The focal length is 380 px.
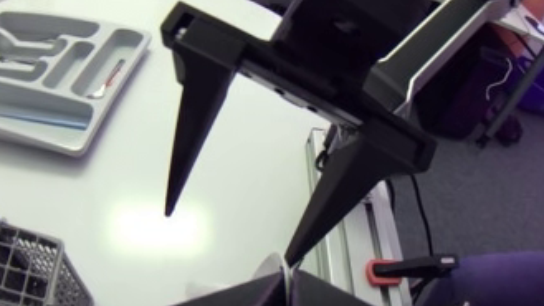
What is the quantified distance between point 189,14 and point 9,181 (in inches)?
15.44

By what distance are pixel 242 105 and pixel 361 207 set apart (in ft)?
0.82

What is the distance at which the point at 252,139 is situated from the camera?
20.86 inches

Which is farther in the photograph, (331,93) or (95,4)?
(95,4)

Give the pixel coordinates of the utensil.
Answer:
(268, 267)

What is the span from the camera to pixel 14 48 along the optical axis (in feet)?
1.80

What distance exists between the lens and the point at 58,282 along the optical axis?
0.807 ft

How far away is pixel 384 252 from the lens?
1.300 feet

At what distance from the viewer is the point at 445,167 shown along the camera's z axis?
5.402 feet

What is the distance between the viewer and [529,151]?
1.92 metres

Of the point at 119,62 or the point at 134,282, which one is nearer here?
the point at 134,282

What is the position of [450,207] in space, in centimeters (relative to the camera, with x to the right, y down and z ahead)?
(77.1, 23.0, 148.0)

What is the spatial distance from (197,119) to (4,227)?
212 millimetres

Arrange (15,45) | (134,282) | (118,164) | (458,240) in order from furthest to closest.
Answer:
(458,240) > (15,45) > (118,164) > (134,282)

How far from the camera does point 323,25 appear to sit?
15.8cm

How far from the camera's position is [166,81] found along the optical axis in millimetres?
581

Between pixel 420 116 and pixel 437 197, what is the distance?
0.58m

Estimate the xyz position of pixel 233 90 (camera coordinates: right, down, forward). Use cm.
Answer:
(-6.2, -10.1, 59.6)
